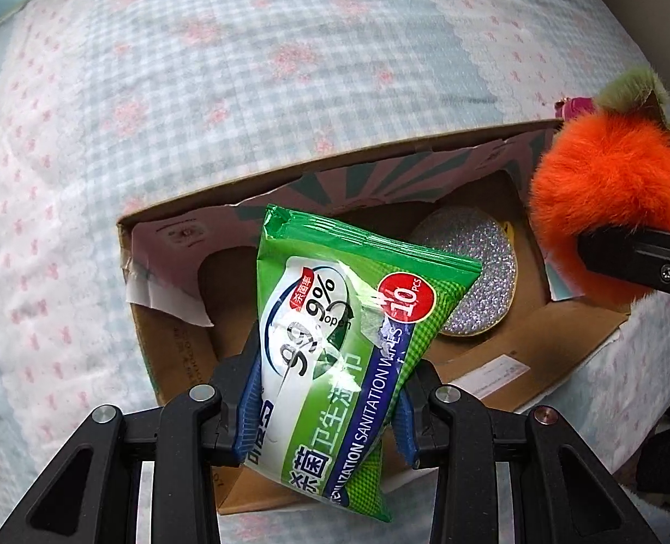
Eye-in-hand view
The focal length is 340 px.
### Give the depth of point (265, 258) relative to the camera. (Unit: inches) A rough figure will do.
Approx. 4 inches

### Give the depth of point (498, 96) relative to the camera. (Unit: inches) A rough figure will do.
Approx. 12 inches

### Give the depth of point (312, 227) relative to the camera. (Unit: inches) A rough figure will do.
Approx. 4 inches

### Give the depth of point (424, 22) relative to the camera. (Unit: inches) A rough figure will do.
Approx. 11 inches

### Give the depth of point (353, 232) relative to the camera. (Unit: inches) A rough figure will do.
Approx. 4 inches

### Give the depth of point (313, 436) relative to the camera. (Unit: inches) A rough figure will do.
Approx. 3 inches

